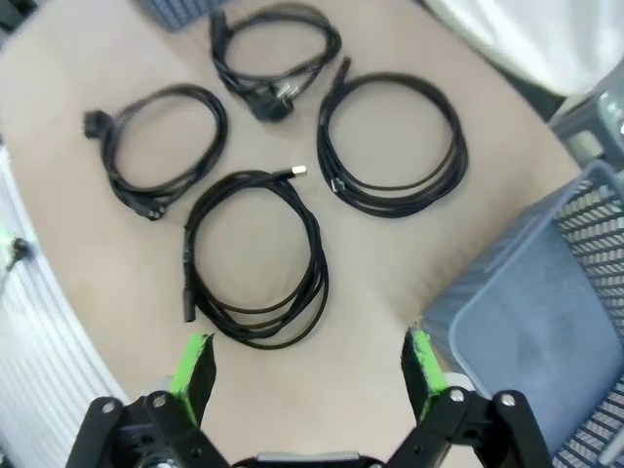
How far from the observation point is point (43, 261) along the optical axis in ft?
1.70

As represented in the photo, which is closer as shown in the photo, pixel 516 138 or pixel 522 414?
pixel 522 414

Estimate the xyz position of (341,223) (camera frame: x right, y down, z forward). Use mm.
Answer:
(31, -18, 363)

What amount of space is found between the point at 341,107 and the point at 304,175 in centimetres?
9.2

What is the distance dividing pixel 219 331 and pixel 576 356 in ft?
1.39

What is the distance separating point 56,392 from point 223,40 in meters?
0.66

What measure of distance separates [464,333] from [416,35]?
0.37 meters

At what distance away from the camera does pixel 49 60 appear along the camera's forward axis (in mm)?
417

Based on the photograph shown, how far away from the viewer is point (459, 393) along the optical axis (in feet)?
0.31

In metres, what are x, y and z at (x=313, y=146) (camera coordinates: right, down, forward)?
(0.002, -0.102, 0.374)

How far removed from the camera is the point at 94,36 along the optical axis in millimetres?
416

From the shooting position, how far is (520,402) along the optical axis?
85mm

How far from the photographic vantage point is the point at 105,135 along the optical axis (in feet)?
1.21

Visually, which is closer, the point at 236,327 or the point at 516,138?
the point at 236,327

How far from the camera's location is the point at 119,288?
364 mm

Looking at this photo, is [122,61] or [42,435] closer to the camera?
[122,61]

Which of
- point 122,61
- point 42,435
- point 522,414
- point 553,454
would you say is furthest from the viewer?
point 42,435

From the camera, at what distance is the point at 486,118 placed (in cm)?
37.1

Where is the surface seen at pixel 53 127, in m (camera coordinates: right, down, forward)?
(-0.376, -0.166, 0.397)

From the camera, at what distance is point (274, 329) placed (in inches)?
13.35

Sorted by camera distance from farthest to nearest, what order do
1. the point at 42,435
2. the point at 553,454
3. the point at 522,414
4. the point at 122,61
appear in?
the point at 42,435
the point at 122,61
the point at 553,454
the point at 522,414

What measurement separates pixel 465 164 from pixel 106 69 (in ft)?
1.61

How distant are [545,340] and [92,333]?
536mm
